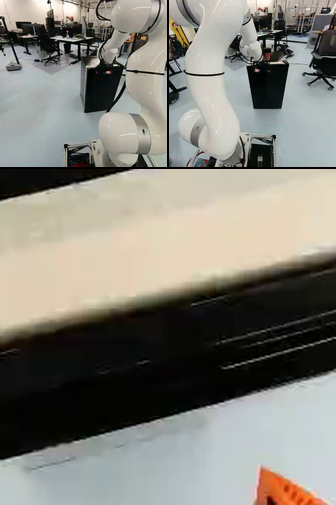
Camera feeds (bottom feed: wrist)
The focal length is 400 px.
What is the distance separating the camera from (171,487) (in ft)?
2.91

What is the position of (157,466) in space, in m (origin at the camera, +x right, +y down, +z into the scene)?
(-0.024, 0.297, 0.895)

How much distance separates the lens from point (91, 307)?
5.58 inches

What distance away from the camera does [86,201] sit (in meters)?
0.15

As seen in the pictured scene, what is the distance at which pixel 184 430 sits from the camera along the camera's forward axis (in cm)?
93.5

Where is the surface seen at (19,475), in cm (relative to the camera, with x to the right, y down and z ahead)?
(-33.2, 31.0, 83.1)

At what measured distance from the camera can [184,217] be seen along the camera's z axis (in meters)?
0.16

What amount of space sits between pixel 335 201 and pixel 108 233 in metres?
0.09

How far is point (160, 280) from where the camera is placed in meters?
0.15

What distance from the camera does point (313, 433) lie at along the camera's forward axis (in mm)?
986

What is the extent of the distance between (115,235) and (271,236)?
0.187ft

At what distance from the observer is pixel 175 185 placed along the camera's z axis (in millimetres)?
161

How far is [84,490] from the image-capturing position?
84.8 cm

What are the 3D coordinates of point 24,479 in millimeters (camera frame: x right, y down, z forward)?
(-320, 318, 831)
